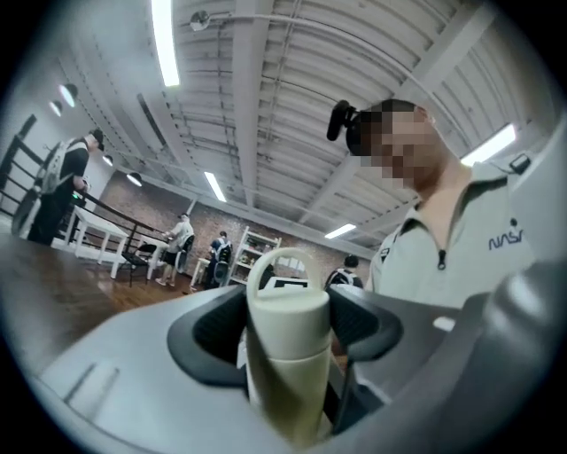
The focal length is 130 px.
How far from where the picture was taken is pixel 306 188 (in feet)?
9.373

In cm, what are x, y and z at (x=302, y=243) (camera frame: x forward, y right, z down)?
(436.6, 60.6, 64.6)

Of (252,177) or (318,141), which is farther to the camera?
(252,177)

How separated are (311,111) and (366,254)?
15.512 ft

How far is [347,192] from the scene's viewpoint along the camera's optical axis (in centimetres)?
257.6

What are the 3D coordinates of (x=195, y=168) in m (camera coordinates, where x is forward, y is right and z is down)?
(3.062, -2.386, -1.479)

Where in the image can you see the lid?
[288, 315]

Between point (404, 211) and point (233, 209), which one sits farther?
point (233, 209)

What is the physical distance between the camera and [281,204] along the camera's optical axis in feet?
12.503

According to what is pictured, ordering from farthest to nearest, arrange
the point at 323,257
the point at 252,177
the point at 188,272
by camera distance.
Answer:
the point at 323,257, the point at 188,272, the point at 252,177

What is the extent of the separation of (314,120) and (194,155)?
286.0cm

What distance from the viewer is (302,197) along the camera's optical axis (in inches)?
127.58

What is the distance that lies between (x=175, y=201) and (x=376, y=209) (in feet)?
19.045

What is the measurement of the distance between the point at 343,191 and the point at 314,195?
2.242 ft

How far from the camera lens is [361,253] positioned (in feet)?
14.324

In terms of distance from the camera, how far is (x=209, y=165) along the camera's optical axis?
2.934m

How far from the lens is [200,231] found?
3682 millimetres

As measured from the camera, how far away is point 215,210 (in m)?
3.989
